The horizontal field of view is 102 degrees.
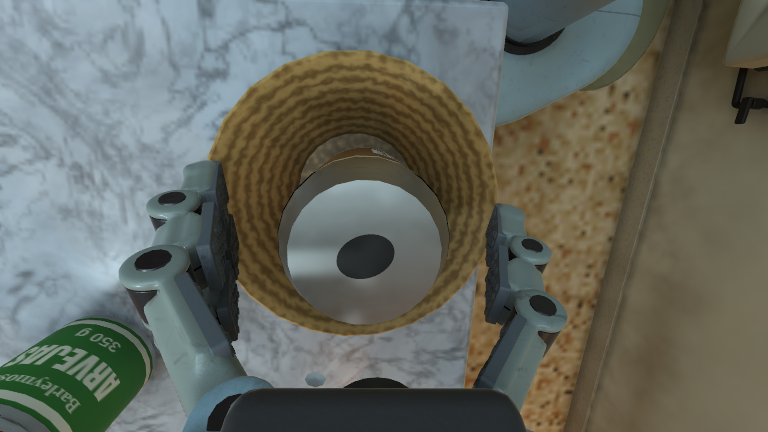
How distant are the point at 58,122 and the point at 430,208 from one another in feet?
0.838

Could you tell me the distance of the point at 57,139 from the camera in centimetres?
20.9

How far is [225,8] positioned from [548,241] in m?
1.120

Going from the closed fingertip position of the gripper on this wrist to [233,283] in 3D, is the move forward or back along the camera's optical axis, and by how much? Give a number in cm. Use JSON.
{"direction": "back", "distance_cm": 3.1}

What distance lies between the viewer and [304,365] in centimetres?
26.5

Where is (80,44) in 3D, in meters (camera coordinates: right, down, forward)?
(-0.189, -0.107, 0.197)

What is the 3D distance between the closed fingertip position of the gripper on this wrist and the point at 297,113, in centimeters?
7.8

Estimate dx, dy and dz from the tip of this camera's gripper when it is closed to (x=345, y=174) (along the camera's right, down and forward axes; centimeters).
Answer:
(-0.4, -1.3, -3.8)

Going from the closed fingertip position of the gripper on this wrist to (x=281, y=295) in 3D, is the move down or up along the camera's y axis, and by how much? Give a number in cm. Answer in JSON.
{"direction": "down", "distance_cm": 4.9}

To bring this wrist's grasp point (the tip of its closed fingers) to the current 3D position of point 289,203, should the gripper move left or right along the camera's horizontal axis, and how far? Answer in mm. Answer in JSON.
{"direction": "left", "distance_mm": 26}

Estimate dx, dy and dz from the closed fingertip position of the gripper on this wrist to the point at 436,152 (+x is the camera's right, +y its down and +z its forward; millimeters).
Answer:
(41, -38, 50)

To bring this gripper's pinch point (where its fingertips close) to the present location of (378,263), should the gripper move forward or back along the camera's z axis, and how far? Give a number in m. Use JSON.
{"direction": "back", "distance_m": 0.035}

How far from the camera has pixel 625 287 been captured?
1.045 m

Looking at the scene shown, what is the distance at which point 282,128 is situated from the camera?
183 millimetres

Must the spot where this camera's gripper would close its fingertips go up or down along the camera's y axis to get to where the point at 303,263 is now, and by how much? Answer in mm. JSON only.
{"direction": "down", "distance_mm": 18}

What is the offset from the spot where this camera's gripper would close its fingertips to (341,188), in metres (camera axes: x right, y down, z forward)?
(-0.005, -0.008, -0.042)

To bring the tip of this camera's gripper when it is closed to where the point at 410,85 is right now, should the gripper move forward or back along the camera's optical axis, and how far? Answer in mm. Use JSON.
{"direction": "forward", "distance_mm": 20}

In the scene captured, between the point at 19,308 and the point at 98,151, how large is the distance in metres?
0.140

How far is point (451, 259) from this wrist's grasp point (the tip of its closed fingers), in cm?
7.7

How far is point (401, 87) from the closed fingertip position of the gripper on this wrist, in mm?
73
